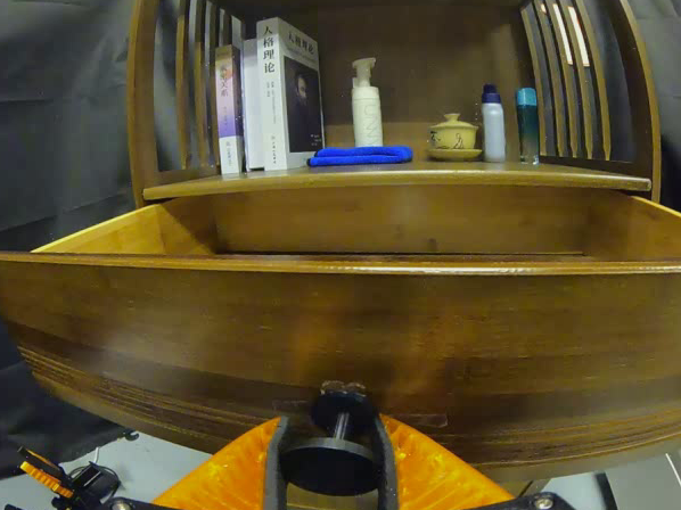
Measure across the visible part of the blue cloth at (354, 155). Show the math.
Actual span ~ 14.1 cm
Edges: (313, 156), (411, 154)
Span in pixels = sqrt((411 - 313)**2 + (156 - 154)**2) = 98 px
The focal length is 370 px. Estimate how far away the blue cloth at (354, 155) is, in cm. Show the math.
Depth = focal length * actual span / span in pixels = 370 * 14.1 / 98 = 53.2 cm
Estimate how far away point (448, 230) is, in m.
0.419
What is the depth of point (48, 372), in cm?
20.1
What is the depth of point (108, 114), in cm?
83.6
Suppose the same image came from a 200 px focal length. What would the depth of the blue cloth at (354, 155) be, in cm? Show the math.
Depth = focal length * actual span / span in pixels = 200 * 14.1 / 98 = 28.8 cm
